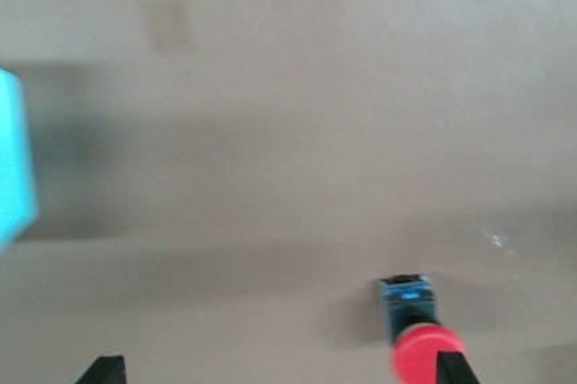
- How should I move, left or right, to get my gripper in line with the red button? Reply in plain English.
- right
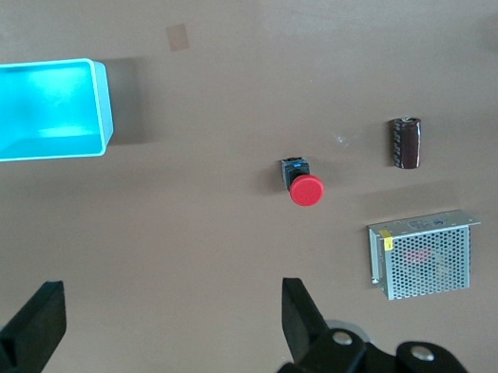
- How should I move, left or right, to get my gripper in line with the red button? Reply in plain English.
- right
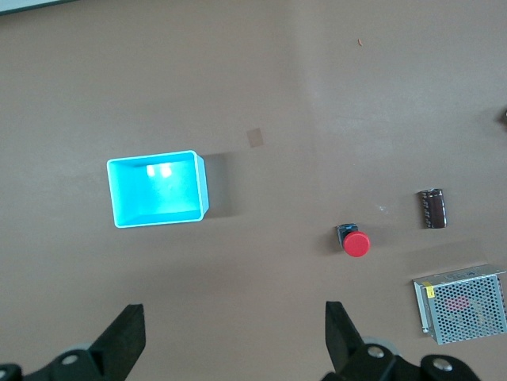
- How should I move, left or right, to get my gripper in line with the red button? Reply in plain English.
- right
